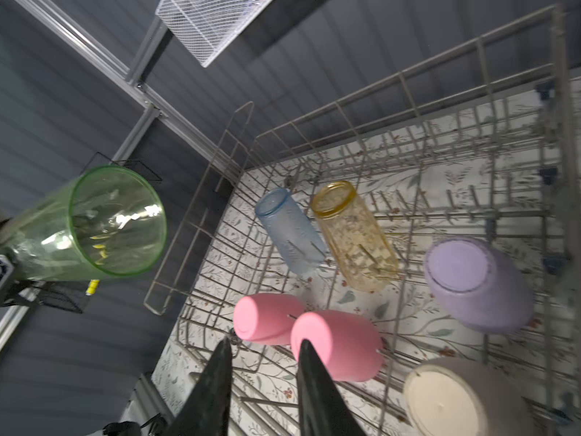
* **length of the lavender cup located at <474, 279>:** 4.3 inches
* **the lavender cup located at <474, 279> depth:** 7.8 inches
